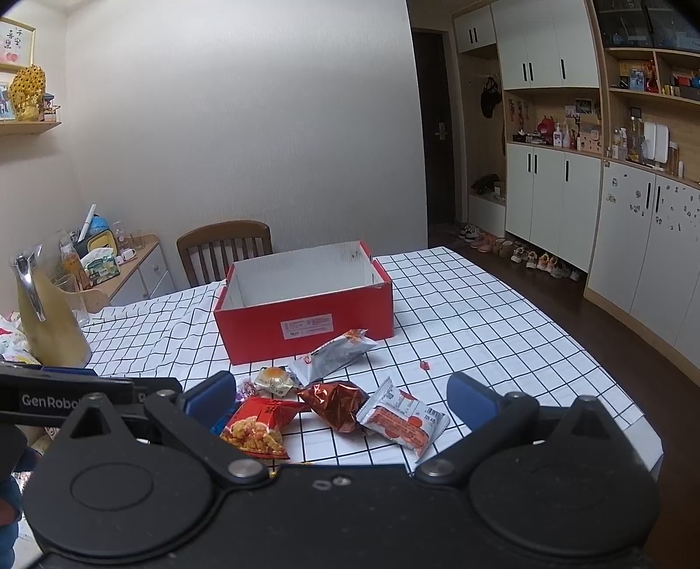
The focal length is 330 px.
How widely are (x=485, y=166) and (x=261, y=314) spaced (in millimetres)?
3209

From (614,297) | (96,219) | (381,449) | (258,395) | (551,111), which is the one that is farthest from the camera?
(551,111)

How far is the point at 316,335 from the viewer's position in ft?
1.68

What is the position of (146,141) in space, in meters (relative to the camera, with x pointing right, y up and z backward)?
(-0.840, 0.674, -1.088)

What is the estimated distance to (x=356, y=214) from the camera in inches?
57.59

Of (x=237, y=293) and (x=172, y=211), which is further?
(x=172, y=211)

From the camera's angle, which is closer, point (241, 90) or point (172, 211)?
point (241, 90)

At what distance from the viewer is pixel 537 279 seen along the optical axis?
6.992ft

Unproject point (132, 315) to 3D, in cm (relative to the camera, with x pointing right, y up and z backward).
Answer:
(-53.7, -4.2, -70.9)

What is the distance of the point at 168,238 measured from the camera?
51.19 inches

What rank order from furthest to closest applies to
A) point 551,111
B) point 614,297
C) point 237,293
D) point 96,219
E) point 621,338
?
point 551,111 > point 614,297 > point 621,338 > point 96,219 > point 237,293

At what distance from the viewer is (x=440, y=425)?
0.36 m

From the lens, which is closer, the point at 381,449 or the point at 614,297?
the point at 381,449

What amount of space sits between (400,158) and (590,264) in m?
1.49

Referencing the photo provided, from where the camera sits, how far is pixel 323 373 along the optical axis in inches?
18.46

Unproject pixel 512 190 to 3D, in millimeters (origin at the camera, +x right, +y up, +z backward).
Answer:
(1406, 902, -2341)

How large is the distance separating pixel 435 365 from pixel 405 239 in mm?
1190

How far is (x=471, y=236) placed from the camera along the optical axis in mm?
2853

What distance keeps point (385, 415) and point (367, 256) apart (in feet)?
1.12

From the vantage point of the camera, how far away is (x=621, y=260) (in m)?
1.44

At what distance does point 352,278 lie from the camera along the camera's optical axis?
0.70 m

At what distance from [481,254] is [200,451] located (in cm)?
285.8

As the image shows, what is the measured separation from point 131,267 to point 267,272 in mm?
690
